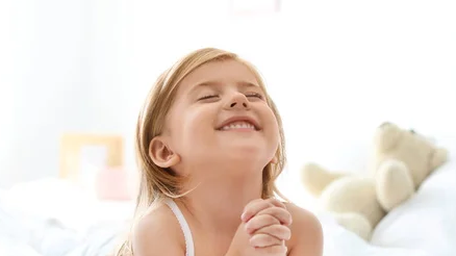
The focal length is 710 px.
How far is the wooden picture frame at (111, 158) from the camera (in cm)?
342.2
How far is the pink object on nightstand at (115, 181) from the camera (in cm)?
287.3
